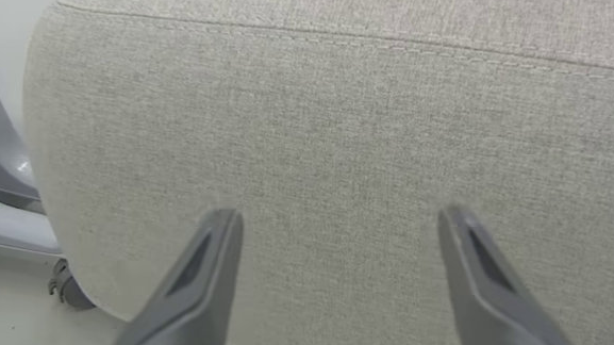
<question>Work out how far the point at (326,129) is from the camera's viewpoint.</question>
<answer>242 mm</answer>
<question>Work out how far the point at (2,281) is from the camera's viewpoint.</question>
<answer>602 mm</answer>
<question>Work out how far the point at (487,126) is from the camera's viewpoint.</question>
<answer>214 mm</answer>
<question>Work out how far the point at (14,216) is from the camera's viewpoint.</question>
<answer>576 mm</answer>
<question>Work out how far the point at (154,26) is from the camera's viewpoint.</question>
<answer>279 mm</answer>
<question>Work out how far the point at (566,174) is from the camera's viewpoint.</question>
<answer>206 mm</answer>
